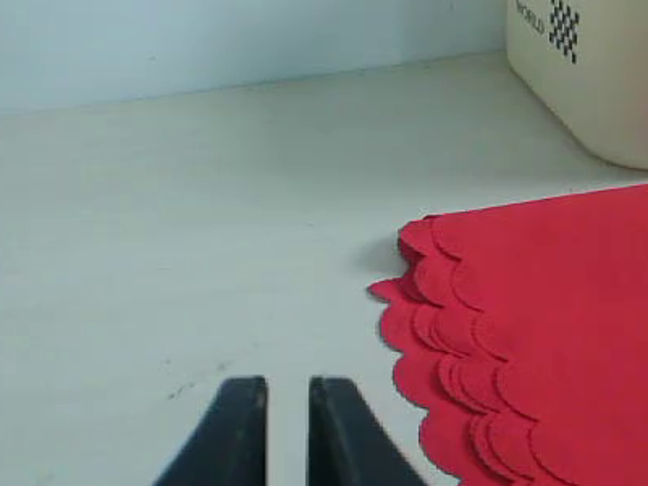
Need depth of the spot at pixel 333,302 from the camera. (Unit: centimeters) ~43.1 cm
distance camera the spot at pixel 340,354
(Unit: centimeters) ~39.5 cm
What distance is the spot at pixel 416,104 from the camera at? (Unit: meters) ~0.635 m
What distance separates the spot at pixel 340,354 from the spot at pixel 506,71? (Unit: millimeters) ~366 mm
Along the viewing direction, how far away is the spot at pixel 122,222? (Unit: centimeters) ~51.8 cm
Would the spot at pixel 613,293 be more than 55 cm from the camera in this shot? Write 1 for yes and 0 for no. 0
